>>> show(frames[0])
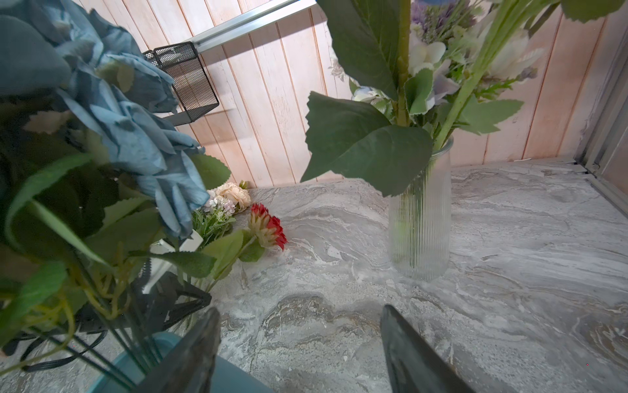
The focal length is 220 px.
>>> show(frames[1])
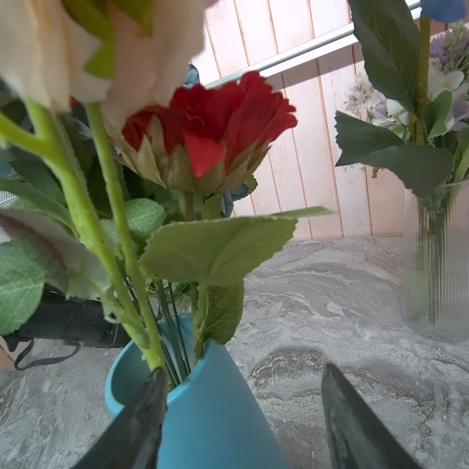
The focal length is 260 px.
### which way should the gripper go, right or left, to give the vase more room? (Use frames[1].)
Left.

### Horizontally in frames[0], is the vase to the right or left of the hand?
Right.

